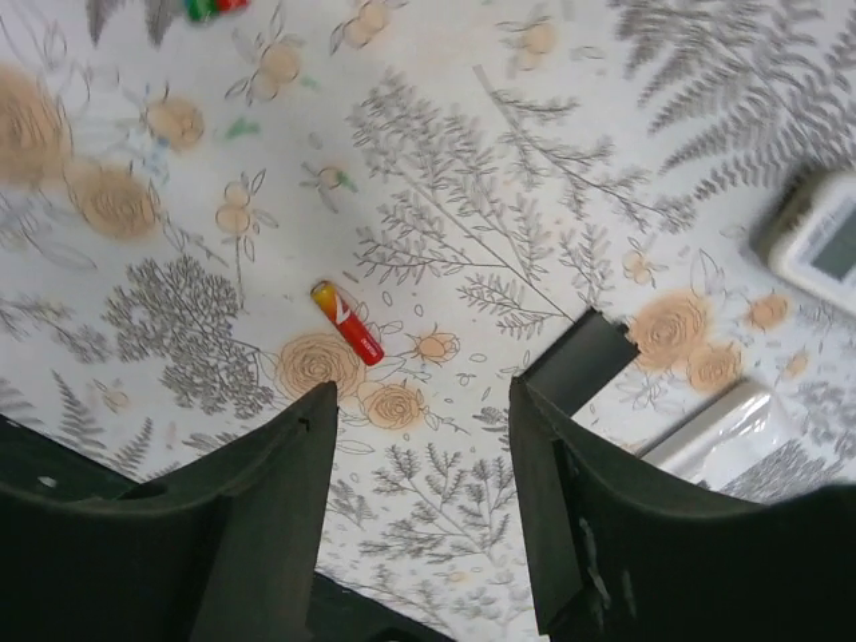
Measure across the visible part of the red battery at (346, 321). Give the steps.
True span ≈ 4.3 cm
Edge pixels: (317, 284), (377, 361)
Apparent span = √((377 - 317)² + (361 - 284)²) = 98 px
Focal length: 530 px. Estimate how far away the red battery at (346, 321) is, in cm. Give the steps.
Depth = focal length × true span / apparent span = 530 × 4.3 / 98 = 23.3 cm
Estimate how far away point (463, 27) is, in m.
0.188
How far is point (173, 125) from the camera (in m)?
0.188
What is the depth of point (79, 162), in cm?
18.9
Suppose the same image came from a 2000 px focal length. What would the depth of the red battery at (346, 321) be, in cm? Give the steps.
Depth = focal length × true span / apparent span = 2000 × 4.3 / 98 = 87.8 cm
